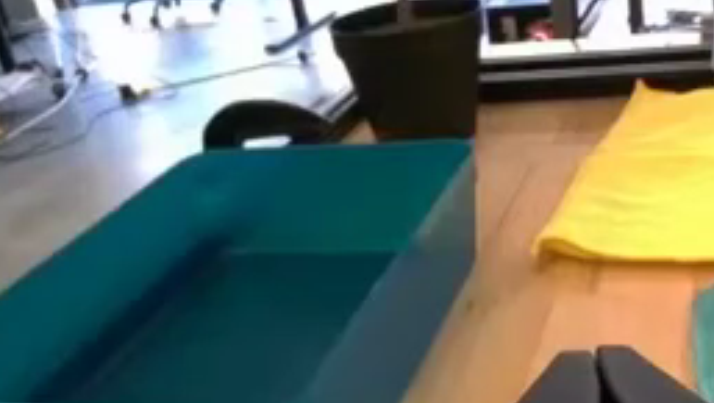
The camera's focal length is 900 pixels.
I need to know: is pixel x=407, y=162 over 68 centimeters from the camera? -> Nope
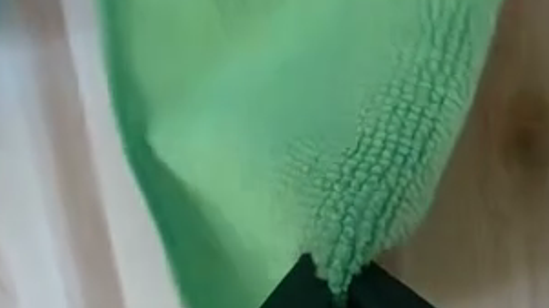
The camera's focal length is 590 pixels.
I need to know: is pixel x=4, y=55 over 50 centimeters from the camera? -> Nope
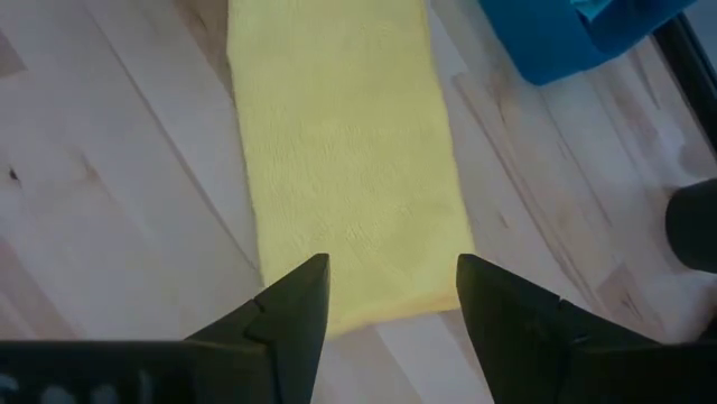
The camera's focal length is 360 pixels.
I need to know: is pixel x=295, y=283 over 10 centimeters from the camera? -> Nope
